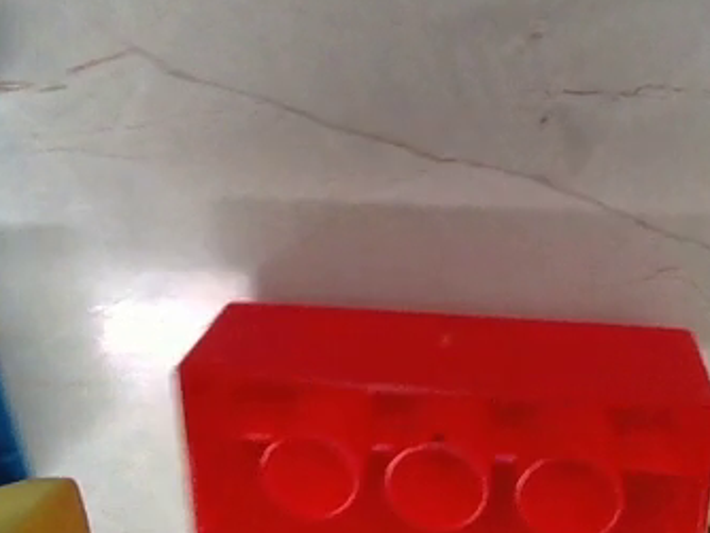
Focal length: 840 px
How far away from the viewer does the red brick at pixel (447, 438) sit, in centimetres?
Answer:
10.0
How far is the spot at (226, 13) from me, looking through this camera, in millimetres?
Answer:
109
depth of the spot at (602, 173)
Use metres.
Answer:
0.108
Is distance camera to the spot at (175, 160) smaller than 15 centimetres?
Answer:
yes
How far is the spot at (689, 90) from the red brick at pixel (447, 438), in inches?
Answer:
2.1
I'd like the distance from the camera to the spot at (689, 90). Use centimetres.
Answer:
10.1
